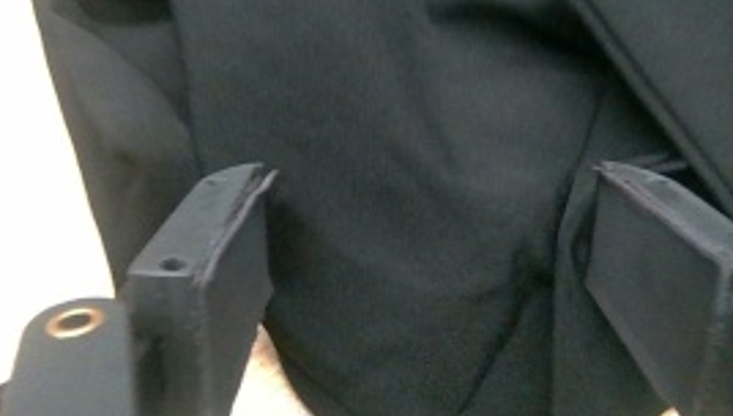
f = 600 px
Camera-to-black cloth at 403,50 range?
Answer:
12.5cm
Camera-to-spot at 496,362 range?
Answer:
11.2cm
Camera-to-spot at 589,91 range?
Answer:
12.8cm
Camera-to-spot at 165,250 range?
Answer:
7.6cm
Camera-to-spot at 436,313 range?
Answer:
11.3cm
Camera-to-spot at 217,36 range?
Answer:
12.4cm
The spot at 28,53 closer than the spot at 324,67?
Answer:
no
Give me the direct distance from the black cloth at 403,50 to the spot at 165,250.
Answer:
7.2cm
